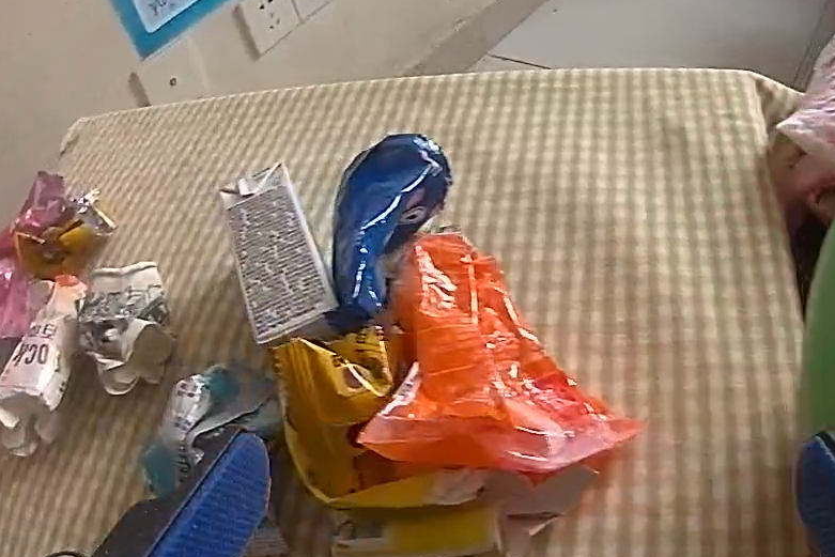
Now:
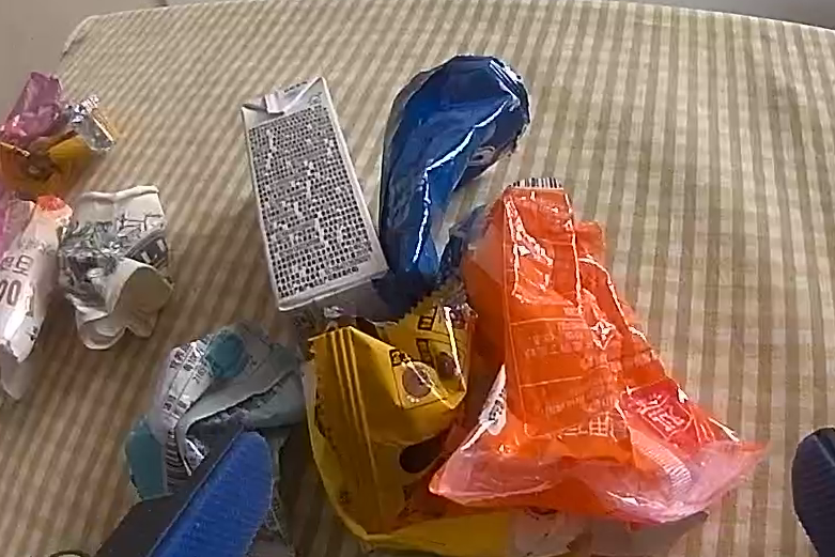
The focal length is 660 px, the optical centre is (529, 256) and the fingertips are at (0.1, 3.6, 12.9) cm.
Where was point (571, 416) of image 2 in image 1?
[463, 392]
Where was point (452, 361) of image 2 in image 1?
[382, 364]
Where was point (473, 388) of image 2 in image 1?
[398, 383]
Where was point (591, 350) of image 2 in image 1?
[480, 346]
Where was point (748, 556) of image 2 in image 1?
[646, 513]
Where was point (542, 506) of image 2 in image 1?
[452, 463]
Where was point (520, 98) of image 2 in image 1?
[441, 165]
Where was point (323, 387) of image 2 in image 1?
[287, 389]
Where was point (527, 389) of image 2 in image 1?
[432, 377]
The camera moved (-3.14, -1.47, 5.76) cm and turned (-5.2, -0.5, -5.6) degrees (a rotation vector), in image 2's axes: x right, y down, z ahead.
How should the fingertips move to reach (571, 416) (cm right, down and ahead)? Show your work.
Same point in image 1: (463, 392)
Lens distortion: small
Without the rotation = (463, 392) rotated by (5.2, 0.5, 5.6) degrees = (460, 324)
Shift in x = 460 − 571 = -111 px
Pixels from centre = 460 − 529 = -69 px
Depth = (focal length × move right − pixels from centre × move ahead) / shift = (660 × (-3.14) − (-69) × 5.76) / (-111) = (-2072.4 − (-397.44)) / (-111) = -1674.96 / (-111) = 15.1 cm
Right of the camera = (x − centre x) × depth / focal length = (571 − 529) × 15.1 / 660 = 1.0 cm
Down from the camera = (y − centre y) × depth / focal length = (416 − 256) × 15.1 / 660 = 3.7 cm
From the fingertips = (right, down, depth) − fingertips = (1.0, 3.7, 15.1) − (0.1, 3.6, 12.9) = (0.9, 0.1, 2.2) cm
Between the fingers? no
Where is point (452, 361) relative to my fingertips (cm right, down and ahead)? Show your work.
Same point in image 1: (382, 364)
Lens distortion: small
Without the rotation = (382, 364) rotated by (5.2, 0.5, 5.6) degrees = (383, 289)
Shift in y = 289 − 361 = -72 px
Pixels from centre = 289 − 256 = 33 px
Depth = (focal length × move down − pixels from centre × move ahead) / shift = (660 × (-1.47) − 33 × 5.76) / (-72) = (-970.2 − 190.08) / (-72) = -1160.28 / (-72) = 16.1 cm
Right of the camera = (x − centre x) × depth / focal length = (452 − 529) × 16.1 / 660 = -1.9 cm
Down from the camera = (y − centre y) × depth / focal length = (361 − 256) × 16.1 / 660 = 2.6 cm
From the fingertips = (right, down, depth) − fingertips = (-1.9, 2.6, 16.1) − (0.1, 3.6, 12.9) = (-2.0, -1.0, 3.2) cm
Between the fingers? no
